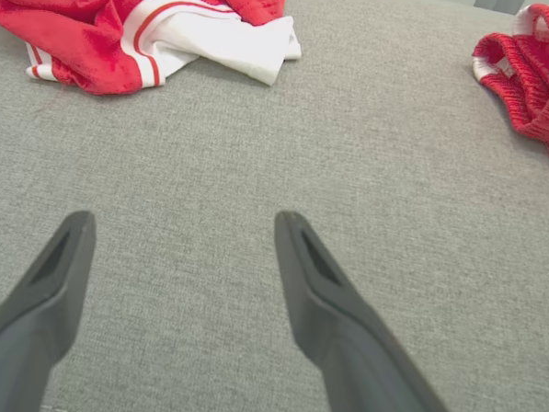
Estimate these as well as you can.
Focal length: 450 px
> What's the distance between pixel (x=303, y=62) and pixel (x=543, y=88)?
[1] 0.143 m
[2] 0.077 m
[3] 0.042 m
[1]
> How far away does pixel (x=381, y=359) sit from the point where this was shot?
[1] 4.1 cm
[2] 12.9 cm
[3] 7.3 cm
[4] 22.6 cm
[3]
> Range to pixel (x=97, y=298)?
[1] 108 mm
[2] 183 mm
[2]
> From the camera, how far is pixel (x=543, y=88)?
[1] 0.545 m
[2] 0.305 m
[2]
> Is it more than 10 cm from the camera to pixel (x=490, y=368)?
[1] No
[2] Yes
[2]
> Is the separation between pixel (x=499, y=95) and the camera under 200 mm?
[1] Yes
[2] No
[2]
